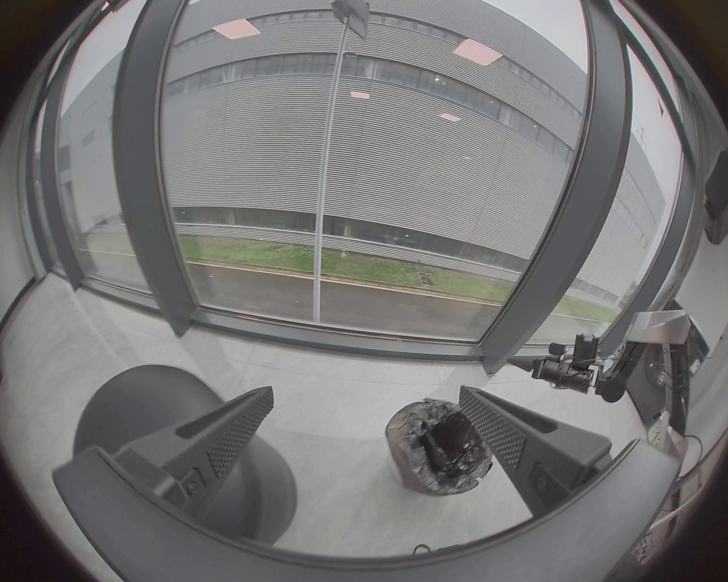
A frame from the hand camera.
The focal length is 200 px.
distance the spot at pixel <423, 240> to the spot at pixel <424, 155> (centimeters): 26.0
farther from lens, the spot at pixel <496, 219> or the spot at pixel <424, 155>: spot at pixel <496, 219>
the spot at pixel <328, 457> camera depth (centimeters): 47.7
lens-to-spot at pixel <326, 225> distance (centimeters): 58.6
